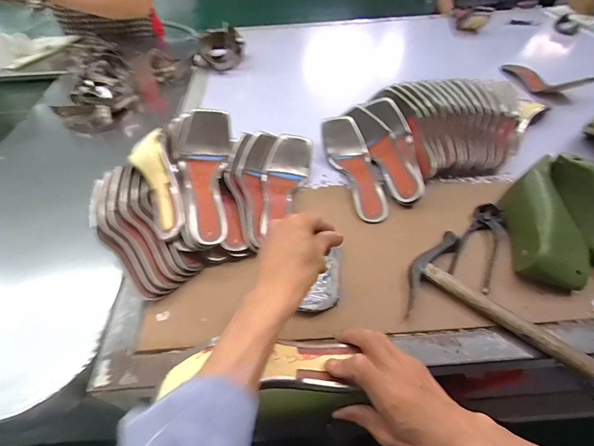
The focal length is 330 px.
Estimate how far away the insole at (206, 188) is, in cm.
52.0
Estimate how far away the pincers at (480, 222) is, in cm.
49.5
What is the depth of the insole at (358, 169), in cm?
60.3
